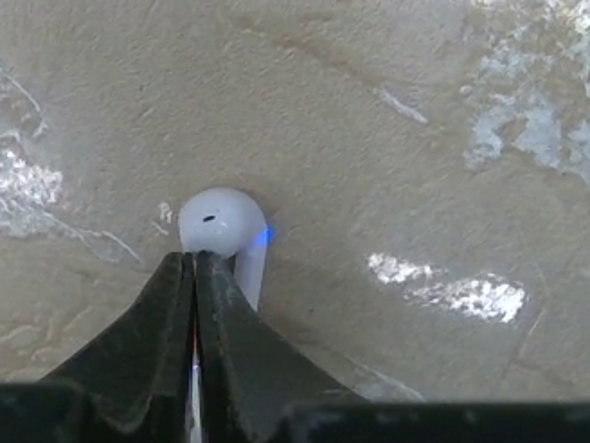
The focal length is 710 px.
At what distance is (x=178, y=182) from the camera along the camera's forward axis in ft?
0.51

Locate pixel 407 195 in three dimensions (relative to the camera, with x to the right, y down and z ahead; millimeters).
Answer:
(24, -6, 156)

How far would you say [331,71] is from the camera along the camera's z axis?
0.487 feet

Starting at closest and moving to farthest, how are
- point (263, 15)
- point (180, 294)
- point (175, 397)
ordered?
point (175, 397), point (180, 294), point (263, 15)

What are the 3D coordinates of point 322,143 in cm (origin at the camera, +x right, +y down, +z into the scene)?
(0.6, -1.7, 15.2)

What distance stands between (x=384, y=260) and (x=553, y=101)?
47 mm

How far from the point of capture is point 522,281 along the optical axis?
0.16 m

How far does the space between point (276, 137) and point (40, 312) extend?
6.9cm

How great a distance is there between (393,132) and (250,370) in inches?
3.14

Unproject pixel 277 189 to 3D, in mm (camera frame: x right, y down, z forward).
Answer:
(-4, -7, 155)

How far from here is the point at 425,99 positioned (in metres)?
0.15

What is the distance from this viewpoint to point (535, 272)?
161 mm

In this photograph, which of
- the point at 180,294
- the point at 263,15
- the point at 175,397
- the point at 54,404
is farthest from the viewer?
the point at 263,15

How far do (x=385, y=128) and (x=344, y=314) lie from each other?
42 mm

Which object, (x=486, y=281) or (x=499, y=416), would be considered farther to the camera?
(x=486, y=281)

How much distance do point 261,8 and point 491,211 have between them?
0.213ft

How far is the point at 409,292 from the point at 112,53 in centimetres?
8.3

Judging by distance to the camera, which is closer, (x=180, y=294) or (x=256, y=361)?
(x=256, y=361)

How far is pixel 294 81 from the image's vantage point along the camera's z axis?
14.9 centimetres

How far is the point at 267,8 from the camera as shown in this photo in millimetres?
145

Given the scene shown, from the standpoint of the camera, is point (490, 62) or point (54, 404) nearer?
point (54, 404)

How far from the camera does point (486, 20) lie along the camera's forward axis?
0.480 feet

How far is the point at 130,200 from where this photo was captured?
155mm
